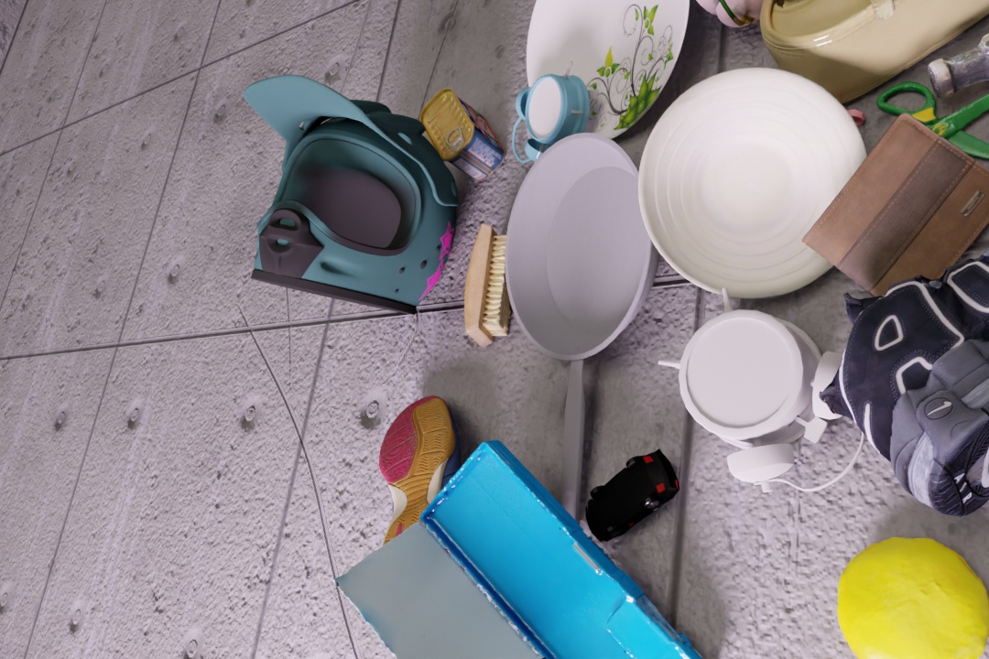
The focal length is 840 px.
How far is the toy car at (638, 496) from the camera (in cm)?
68.1
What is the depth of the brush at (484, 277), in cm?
84.1
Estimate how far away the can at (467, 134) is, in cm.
93.1
